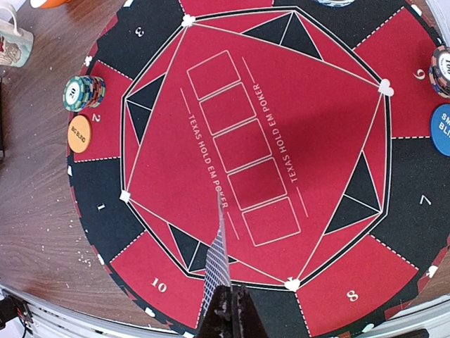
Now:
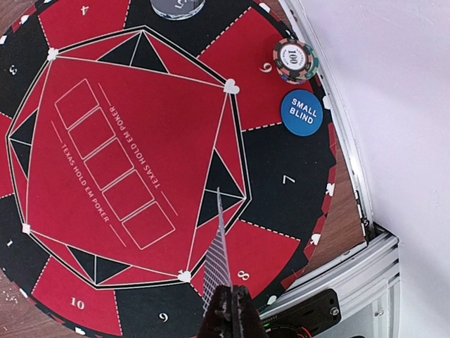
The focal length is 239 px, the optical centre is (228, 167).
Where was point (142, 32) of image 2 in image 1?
[293, 13]
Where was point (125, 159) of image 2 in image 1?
[263, 144]
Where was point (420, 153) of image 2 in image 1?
out of view
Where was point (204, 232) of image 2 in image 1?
[329, 241]
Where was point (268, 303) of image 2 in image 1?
[363, 330]
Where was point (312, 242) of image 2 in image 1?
[428, 274]
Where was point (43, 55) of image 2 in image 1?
[177, 21]
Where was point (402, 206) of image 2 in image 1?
out of view
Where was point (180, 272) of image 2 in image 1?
[289, 279]
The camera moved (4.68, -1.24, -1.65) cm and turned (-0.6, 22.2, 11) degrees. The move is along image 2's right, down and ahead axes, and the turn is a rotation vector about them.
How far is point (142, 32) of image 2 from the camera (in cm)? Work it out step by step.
Match in image 1: (293, 13)
Lens distortion: too large to triangulate
Depth ≈ 21.1 cm
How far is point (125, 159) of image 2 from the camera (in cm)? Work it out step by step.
Match in image 1: (263, 144)
Lens distortion: too large to triangulate
Depth ≈ 22.1 cm
